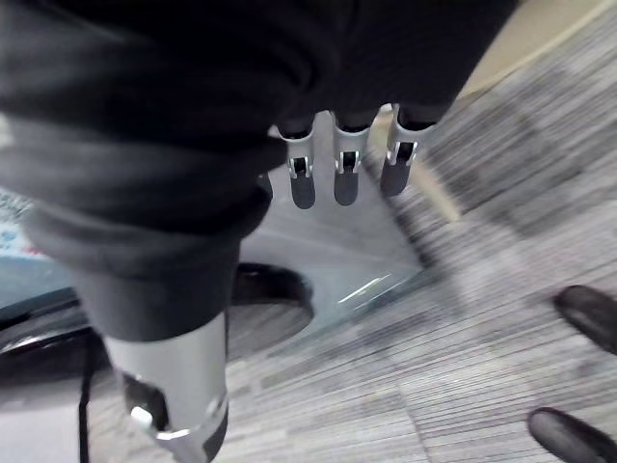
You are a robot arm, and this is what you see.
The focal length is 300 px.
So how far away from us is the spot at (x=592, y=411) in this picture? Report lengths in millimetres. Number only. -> 501
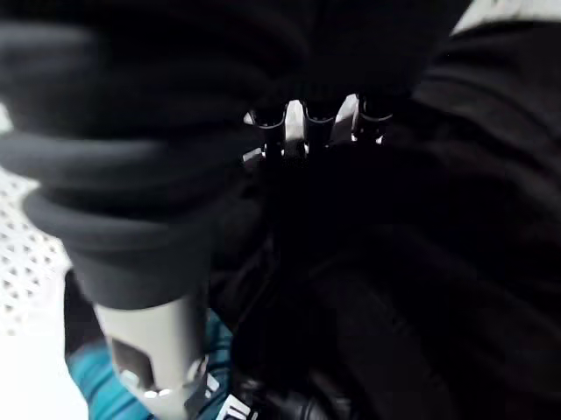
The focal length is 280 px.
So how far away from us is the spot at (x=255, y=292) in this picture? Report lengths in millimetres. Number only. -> 136
